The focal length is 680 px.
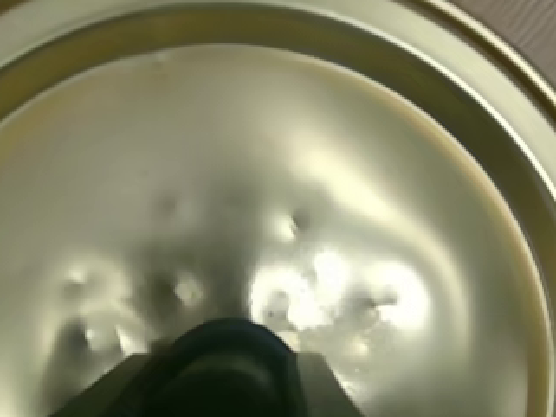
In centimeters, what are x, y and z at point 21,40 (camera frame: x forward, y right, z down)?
(12.7, -4.8, -3.2)

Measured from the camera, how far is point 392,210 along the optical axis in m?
0.137

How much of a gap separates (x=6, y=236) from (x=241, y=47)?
0.197 feet

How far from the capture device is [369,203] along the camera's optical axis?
0.137 meters

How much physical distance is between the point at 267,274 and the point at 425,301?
0.033 m

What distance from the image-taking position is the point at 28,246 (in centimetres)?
13.6

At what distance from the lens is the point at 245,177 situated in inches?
5.35

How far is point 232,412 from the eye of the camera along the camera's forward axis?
0.356 ft

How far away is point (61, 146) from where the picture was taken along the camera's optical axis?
13.4cm

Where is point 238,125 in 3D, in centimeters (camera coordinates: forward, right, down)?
(13.5, -0.8, -1.7)

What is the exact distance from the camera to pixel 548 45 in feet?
0.909

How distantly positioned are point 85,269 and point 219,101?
0.142 feet

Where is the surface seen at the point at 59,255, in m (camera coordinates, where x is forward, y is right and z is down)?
(0.137, -0.044, 0.009)

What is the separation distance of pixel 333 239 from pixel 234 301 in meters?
0.024

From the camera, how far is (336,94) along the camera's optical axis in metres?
0.134

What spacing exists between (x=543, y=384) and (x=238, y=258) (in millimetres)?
68

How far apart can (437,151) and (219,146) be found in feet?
0.144

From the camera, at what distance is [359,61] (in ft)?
0.433
